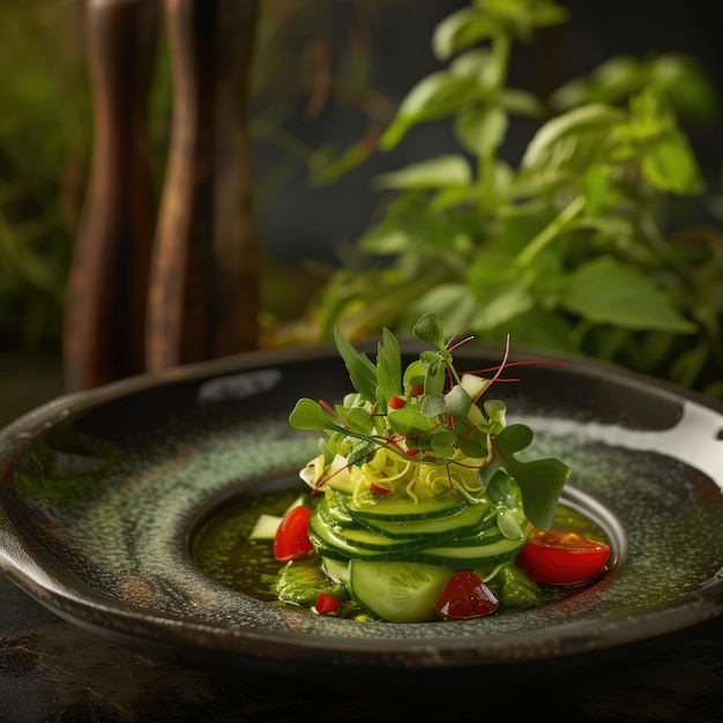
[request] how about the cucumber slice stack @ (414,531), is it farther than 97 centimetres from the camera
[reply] No
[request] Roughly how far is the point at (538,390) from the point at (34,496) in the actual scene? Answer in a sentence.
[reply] It's about 22.8 centimetres.
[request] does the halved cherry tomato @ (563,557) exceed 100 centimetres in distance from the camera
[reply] No
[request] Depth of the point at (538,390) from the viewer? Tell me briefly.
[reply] 75.8 centimetres.
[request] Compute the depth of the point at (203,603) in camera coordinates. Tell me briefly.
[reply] Depth: 57.6 centimetres.
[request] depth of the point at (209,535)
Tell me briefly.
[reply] Roughly 66.1 centimetres.
